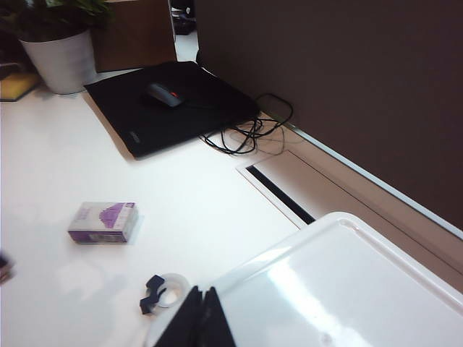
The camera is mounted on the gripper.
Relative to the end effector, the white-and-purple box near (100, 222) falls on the left.
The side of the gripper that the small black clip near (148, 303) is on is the left.
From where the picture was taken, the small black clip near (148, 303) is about 35.3 cm away.
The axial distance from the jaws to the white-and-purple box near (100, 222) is 27.0 cm.
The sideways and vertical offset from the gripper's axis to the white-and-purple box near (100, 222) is 17.5 cm left and 20.2 cm down.
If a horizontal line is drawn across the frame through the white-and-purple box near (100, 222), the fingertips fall below it.
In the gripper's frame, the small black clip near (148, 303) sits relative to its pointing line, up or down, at 22.2 cm down.
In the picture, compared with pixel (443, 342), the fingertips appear higher.
